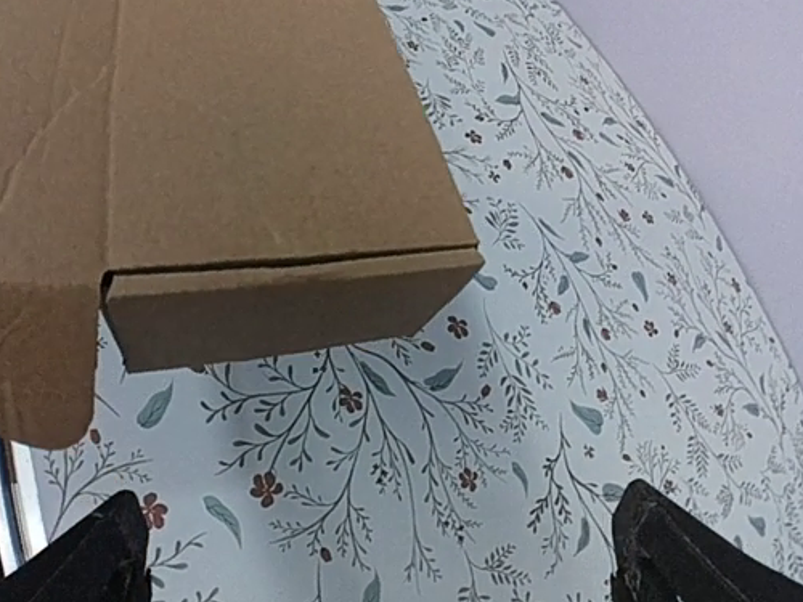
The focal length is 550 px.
Along where the gripper points, the separation between its tips and the cardboard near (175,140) is 0.06 metres.
The cardboard is positioned to the gripper's left.
In the gripper's camera frame, the direction toward the cardboard is up.
